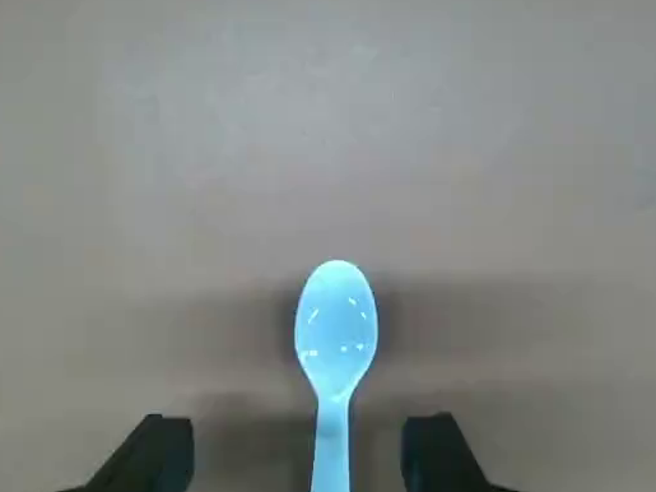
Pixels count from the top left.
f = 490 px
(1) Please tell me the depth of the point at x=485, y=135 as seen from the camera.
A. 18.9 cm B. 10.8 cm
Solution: A
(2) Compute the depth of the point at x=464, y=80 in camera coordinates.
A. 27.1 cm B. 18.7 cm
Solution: B
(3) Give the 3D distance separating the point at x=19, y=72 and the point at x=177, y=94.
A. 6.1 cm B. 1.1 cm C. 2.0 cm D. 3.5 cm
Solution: A
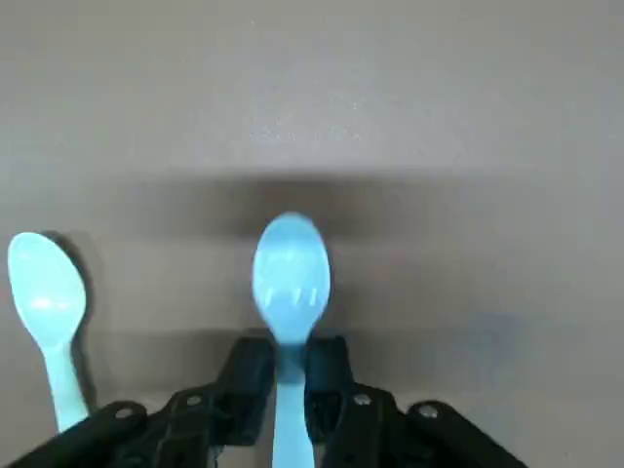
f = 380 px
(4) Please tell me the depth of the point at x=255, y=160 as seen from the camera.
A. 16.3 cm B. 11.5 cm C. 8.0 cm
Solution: A
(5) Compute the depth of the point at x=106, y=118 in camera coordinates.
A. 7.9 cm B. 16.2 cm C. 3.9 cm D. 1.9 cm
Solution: B
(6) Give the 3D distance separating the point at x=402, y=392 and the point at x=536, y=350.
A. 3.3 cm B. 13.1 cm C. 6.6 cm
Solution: C
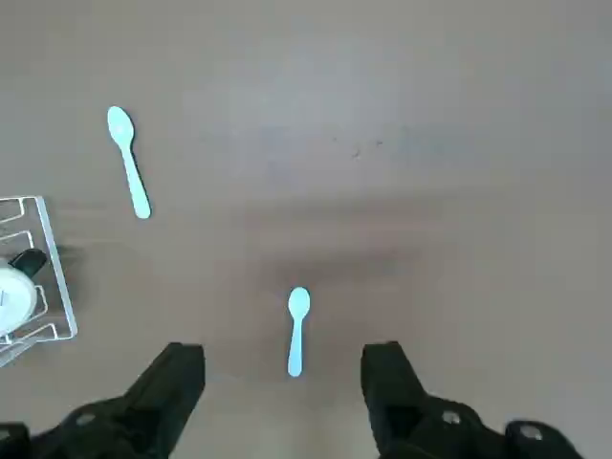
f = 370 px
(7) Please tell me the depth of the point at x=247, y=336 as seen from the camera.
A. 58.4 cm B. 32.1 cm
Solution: A
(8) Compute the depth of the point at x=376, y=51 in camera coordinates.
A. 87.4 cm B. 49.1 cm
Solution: B
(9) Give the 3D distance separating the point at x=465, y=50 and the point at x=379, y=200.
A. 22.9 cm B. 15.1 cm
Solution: A
